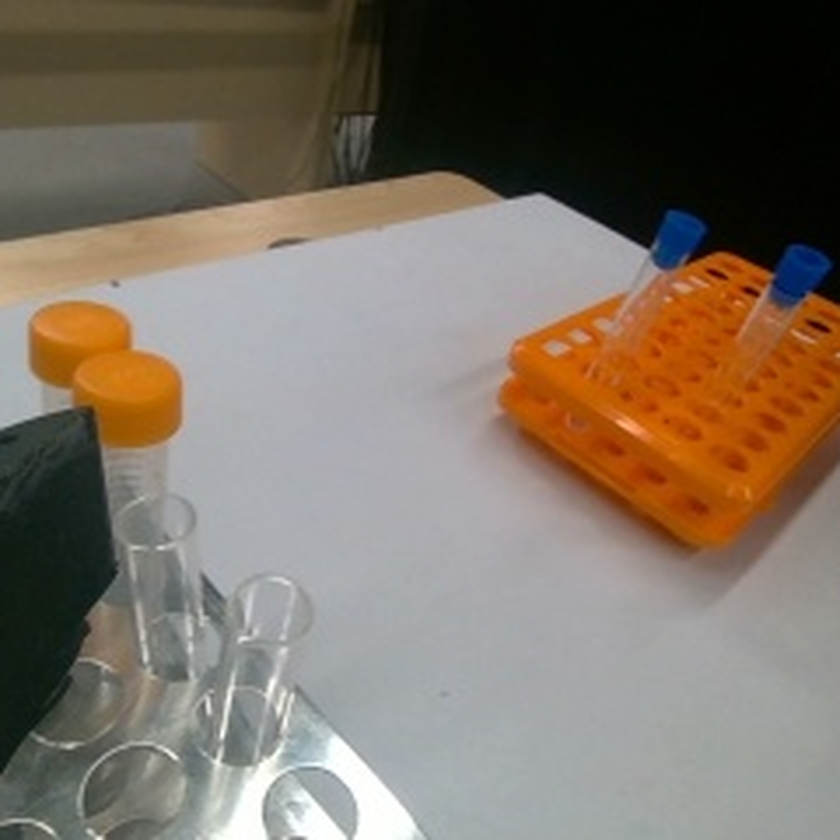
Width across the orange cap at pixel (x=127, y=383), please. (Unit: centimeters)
1.9 centimeters
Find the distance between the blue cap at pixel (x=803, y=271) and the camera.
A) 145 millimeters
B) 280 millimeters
B
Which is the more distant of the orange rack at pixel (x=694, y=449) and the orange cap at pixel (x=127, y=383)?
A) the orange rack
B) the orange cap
A
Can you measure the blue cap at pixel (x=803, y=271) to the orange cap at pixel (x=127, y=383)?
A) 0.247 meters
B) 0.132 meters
A
